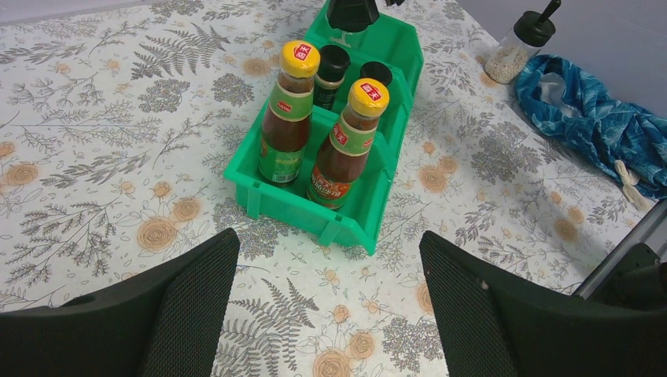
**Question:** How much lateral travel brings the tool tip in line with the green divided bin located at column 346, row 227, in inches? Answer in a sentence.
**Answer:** Lining my fingers up with the green divided bin located at column 346, row 227 takes a sideways move of 0.5 inches right.

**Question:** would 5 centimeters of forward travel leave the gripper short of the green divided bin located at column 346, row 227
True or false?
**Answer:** true

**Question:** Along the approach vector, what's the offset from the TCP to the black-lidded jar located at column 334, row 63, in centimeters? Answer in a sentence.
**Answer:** In the pointing direction, the distance still to close between the jaws and the black-lidded jar located at column 334, row 63 is 29.7 centimeters.

